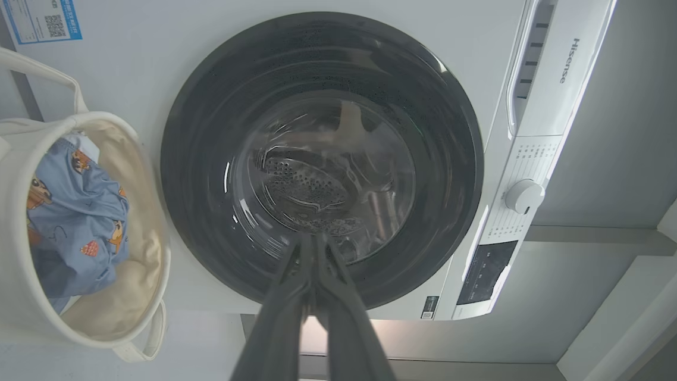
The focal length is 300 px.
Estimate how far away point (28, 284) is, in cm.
26.5
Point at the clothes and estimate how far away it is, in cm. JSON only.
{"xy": [80, 220], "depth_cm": 33.6}
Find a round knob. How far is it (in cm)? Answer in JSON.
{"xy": [525, 196], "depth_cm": 45.6}
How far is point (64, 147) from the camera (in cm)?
33.9
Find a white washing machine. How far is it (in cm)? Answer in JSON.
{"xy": [143, 54], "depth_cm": 39.1}
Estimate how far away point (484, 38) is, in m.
0.351
